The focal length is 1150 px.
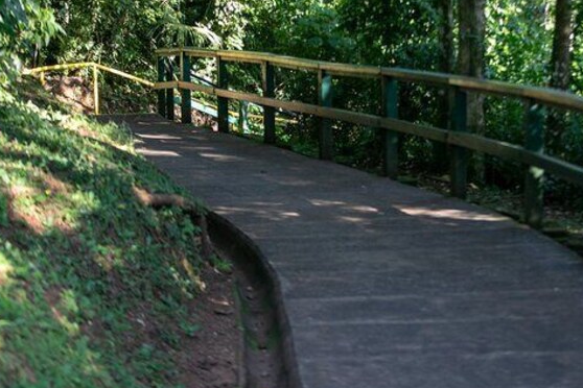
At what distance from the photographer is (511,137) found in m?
13.5

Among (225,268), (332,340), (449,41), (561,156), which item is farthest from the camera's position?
(449,41)

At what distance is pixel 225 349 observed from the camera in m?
7.23

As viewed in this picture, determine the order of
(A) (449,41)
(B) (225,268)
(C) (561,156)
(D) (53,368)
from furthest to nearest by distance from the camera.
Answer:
1. (A) (449,41)
2. (C) (561,156)
3. (B) (225,268)
4. (D) (53,368)

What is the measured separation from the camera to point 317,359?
6.35 m

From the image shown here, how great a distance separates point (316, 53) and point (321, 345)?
1130 cm

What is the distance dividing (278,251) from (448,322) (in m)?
2.23

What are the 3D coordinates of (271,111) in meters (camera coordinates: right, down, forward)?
(-0.28, -1.15, 15.88)

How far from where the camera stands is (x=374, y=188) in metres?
11.8

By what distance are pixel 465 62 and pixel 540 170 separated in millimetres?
4539

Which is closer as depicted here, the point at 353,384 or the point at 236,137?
the point at 353,384

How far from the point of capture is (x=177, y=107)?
80.2 ft

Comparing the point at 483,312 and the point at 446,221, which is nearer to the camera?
the point at 483,312

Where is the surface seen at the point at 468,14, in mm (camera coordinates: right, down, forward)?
(2117, -2155, 13607)

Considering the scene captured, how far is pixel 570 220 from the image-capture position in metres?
11.3

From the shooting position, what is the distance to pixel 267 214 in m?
10.4

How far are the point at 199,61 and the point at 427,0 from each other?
13143 millimetres

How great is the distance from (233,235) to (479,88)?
2.57 meters

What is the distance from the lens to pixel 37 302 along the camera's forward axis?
18.9 ft

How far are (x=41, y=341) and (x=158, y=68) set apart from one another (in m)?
16.6

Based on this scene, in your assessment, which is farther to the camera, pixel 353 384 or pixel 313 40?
pixel 313 40

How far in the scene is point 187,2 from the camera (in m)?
30.1

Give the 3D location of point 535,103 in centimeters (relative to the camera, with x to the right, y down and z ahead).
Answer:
(196, -72, 914)
